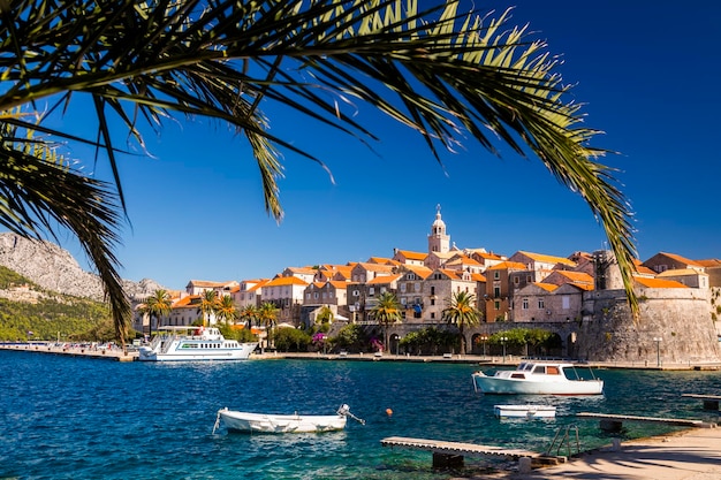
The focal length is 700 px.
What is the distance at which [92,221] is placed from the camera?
184 inches

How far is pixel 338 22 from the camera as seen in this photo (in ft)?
8.55

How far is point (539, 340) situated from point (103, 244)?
67921mm

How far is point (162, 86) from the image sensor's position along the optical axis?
8.59 feet

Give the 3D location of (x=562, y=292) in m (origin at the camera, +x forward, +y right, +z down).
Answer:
(71.31, 20.55, 5.39)

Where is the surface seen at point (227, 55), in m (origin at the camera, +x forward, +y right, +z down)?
(2.34, -0.44, -0.62)

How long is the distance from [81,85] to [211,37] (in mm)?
443

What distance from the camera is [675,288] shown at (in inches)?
2485

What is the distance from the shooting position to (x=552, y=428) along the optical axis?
2658 cm

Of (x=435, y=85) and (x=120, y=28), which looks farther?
(x=120, y=28)

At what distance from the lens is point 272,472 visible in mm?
19141

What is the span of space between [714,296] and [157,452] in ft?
209

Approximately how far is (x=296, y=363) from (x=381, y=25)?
7633 cm

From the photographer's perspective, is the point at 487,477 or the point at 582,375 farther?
the point at 582,375

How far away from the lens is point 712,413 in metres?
29.8

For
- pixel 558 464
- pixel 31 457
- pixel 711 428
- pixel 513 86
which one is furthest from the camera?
pixel 31 457

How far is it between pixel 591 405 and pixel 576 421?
293 inches

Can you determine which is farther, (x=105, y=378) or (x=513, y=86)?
(x=105, y=378)

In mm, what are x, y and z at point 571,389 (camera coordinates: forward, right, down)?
(40125, 12089, 8564)

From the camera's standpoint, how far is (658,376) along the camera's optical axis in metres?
51.9

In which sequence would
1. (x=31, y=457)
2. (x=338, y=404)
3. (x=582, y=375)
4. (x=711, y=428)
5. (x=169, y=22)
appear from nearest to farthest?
(x=169, y=22), (x=711, y=428), (x=31, y=457), (x=338, y=404), (x=582, y=375)

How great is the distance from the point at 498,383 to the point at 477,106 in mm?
40302

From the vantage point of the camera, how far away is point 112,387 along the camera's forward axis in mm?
48344
